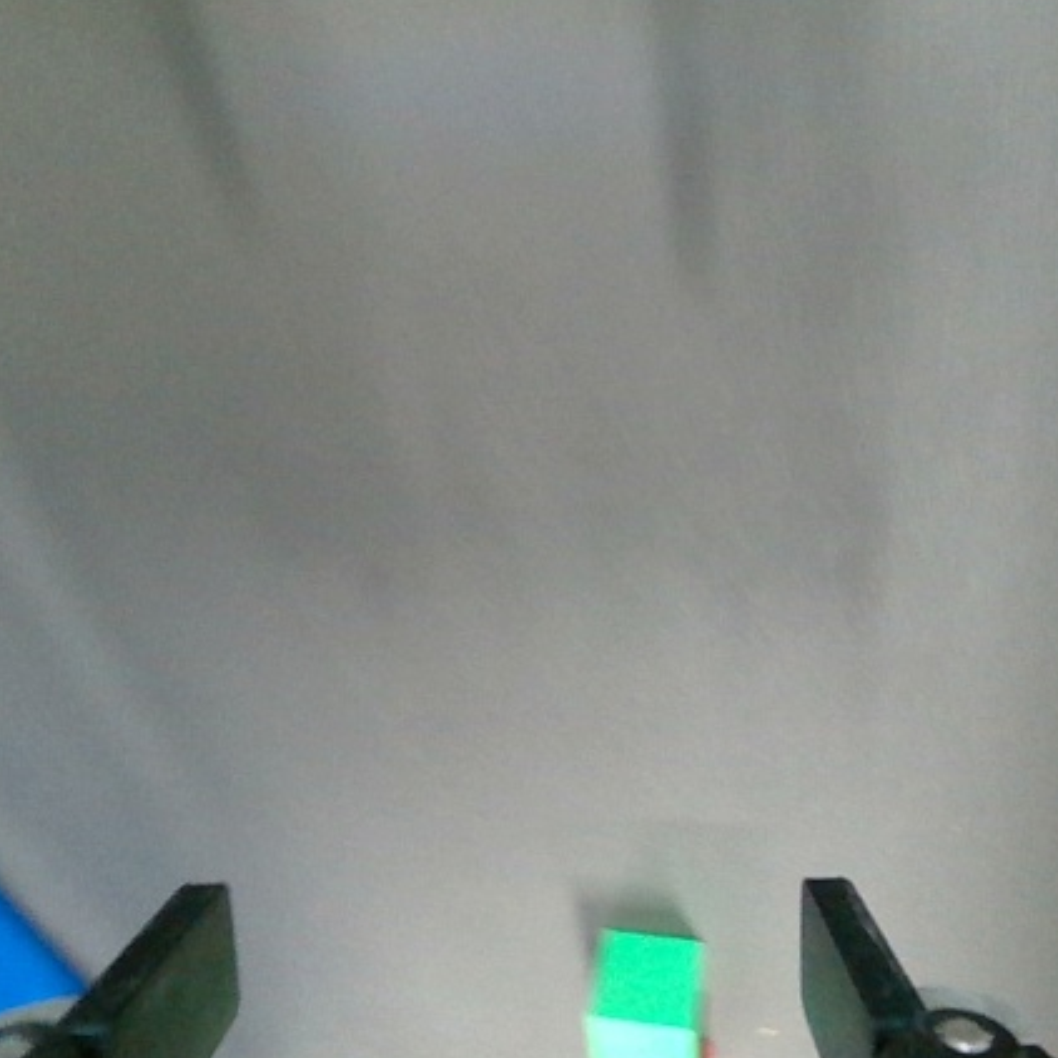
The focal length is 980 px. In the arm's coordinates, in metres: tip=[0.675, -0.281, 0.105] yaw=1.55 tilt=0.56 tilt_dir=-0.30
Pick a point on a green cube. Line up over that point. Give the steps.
Green cube: pixel (650, 981)
Going straight down, the gripper lands at: (611, 569)
Offset right in the picture ~ 0.015 m
Offset up in the picture ~ -0.165 m
Picture right, in the arm's axes = (cos(yaw), sin(yaw)) = (cos(1.55), sin(1.55)) = (0.021, 1.000)
Picture up, in the arm's axes = (-sin(yaw), cos(yaw)) = (-1.000, 0.021)
Move = offset right * picture right + offset up * picture up = 0.015 * (0.021, 1.000) + (-0.165) * (-1.000, 0.021) = (0.165, 0.012) m
Target = tip + move = (0.675, -0.281) + (0.165, 0.012) = (0.840, -0.269) m
Distance to move = sqrt(0.165**2 + 0.012**2) = 0.165 m
Lined up before the move (within 0.02 m)? 0.165 >= 0.02, so no
